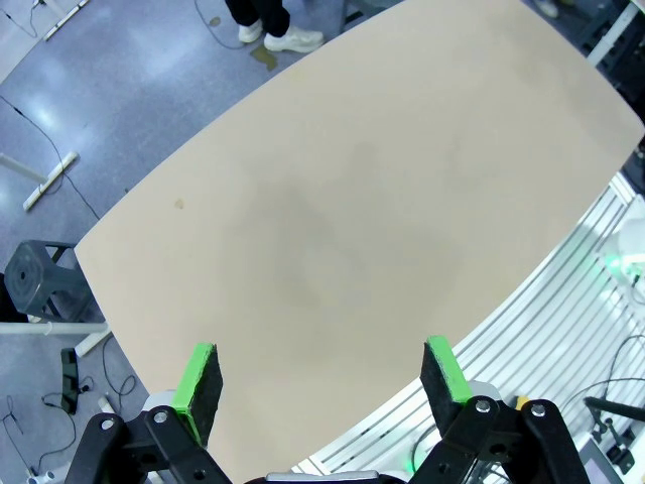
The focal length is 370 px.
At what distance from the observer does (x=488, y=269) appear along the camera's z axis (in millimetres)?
571

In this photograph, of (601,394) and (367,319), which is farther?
(601,394)

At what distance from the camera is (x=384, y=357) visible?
563 millimetres

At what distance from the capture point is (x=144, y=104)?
68.67 inches

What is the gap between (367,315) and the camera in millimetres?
578

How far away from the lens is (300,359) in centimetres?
57.5

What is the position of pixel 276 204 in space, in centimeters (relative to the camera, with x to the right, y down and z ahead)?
(-7.6, -7.7, 62.6)

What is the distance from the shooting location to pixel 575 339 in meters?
0.654

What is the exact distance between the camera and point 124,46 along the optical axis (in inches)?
73.19

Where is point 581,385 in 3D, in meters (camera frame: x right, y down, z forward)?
(0.584, 0.307, 0.633)

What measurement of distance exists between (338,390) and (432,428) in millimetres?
250

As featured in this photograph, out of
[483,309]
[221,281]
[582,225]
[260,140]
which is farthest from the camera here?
[582,225]

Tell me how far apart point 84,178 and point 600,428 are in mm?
2369

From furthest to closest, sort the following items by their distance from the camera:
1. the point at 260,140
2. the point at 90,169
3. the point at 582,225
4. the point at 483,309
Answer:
the point at 90,169
the point at 582,225
the point at 260,140
the point at 483,309

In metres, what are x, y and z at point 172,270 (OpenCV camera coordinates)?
(-0.267, 0.040, 0.623)

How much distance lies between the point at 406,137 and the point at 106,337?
1637mm

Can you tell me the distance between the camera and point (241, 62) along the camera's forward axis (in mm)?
1728

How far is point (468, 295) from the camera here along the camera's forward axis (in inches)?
22.32

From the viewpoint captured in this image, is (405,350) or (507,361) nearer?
(405,350)

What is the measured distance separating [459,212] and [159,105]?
173.3 centimetres

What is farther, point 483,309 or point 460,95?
point 460,95

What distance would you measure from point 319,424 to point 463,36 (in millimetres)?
815

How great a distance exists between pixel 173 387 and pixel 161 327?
0.111 m
